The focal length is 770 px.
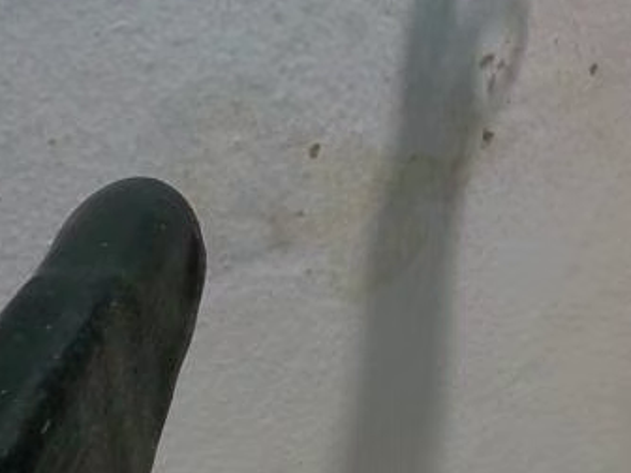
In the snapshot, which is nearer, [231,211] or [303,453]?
[231,211]

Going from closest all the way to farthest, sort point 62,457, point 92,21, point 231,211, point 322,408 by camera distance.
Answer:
point 62,457 → point 92,21 → point 231,211 → point 322,408

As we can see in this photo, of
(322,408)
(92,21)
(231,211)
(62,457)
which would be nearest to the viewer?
(62,457)

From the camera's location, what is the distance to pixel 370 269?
251mm

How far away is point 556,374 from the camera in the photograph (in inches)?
12.30

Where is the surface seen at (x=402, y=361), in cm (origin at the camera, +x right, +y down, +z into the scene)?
(3.1, 4.4, 27.1)

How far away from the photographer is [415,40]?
22.8 cm

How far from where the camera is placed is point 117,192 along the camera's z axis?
9.7cm

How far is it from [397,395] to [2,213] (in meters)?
0.15

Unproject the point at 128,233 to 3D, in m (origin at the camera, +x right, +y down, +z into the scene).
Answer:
(-0.020, 0.000, 0.087)

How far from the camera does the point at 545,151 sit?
27.1 cm

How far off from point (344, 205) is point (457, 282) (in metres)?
0.06

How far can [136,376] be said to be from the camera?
0.08 m

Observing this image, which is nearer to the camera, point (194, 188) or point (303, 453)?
point (194, 188)

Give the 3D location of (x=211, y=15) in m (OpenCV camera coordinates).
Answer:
(-0.026, -0.056, 0.195)

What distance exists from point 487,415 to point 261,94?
0.537 feet

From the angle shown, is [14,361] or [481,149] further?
[481,149]

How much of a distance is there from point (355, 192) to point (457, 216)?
1.75 inches

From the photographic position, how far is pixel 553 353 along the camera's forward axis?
0.31 m

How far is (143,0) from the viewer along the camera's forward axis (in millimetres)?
185

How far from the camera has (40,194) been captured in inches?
7.41

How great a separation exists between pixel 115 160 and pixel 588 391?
0.23 m

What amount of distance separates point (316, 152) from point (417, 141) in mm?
37
